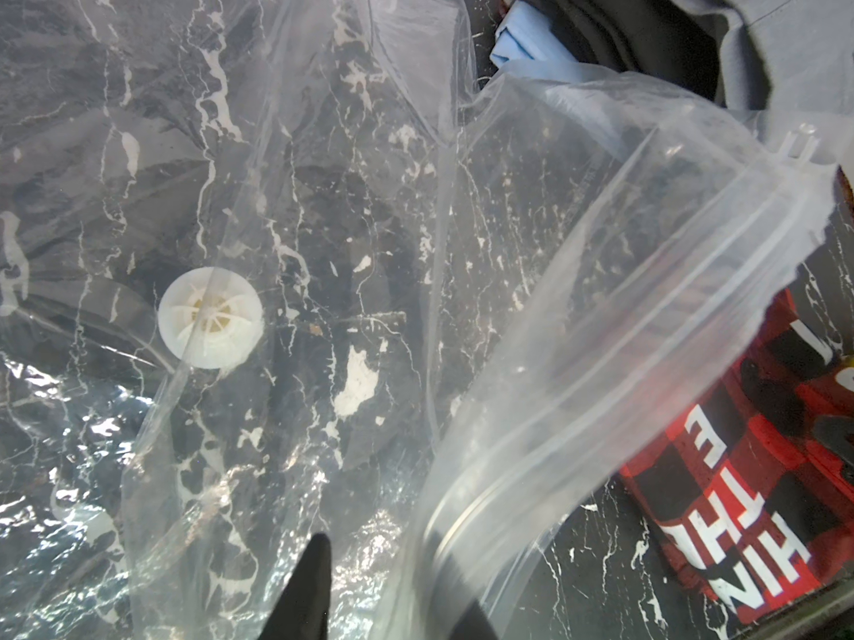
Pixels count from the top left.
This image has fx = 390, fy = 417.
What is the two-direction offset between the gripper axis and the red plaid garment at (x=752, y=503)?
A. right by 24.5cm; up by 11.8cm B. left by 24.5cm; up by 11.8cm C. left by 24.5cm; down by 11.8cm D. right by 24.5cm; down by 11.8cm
D. right by 24.5cm; down by 11.8cm

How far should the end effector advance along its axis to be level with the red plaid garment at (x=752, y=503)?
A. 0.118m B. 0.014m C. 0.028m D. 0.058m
A. 0.118m

